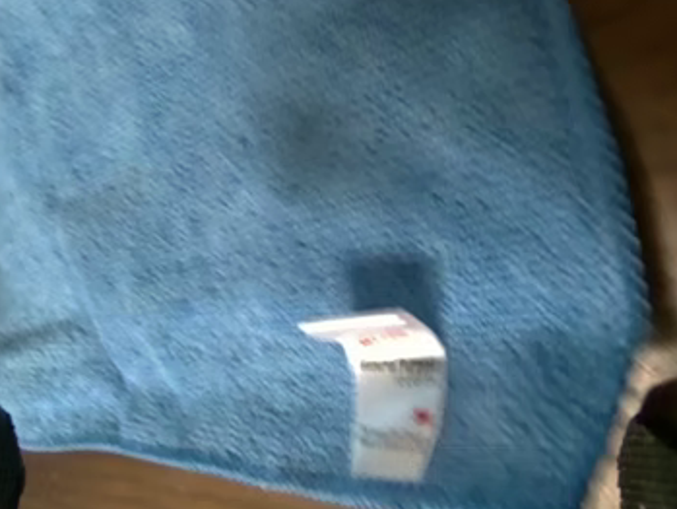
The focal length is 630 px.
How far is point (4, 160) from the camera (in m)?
0.19
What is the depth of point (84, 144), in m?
0.17
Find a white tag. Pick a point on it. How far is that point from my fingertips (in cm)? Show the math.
Where the fingertips would meet: at (313, 458), depth: about 9.5 cm
White tag: at (394, 352), depth: about 11.4 cm
Ahead = object depth - fingertip depth = 11.4 - 9.5 = 1.9 cm
Right of the fingertips: about 1.5 cm
Down from the fingertips: about -1.2 cm
Distance = sqrt(ahead^2 + right^2 + down^2) = sqrt(1.9^2 + 1.5^2 + (-1.2)^2) = 2.7 cm
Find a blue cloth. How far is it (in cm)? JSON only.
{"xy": [224, 92], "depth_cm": 12.9}
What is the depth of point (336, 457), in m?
0.13
